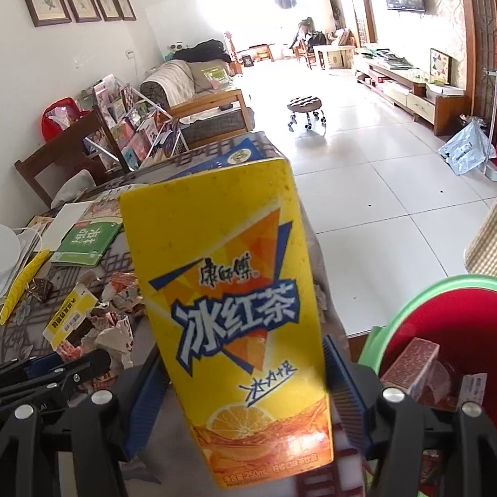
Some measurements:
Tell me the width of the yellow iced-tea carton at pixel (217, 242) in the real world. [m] 0.054 meters
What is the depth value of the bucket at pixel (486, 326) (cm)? 24.9 centimeters
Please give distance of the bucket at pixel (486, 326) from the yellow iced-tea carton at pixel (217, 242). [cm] 34.6 centimeters
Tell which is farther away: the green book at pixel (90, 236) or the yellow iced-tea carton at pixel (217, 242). the green book
